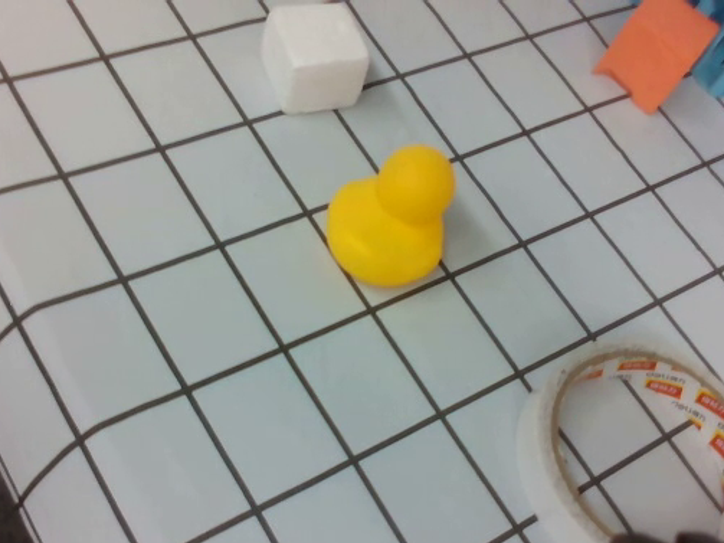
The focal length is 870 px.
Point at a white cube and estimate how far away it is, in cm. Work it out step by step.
Position in the image: (314, 59)
Edge pixels: (263, 63), (367, 48)
Size in the image = sqrt((367 - 263)**2 + (63 - 48)**2) = 105 px
Physical size ~ 4.5 cm
Depth = focal length * physical size / size in the image = 870 * 4.5 / 105 = 37.3 cm
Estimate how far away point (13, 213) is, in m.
0.321
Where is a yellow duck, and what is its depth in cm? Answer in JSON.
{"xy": [393, 222], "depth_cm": 32.6}
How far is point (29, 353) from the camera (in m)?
0.303
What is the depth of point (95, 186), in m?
0.333
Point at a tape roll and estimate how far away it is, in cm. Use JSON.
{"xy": [626, 368], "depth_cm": 33.7}
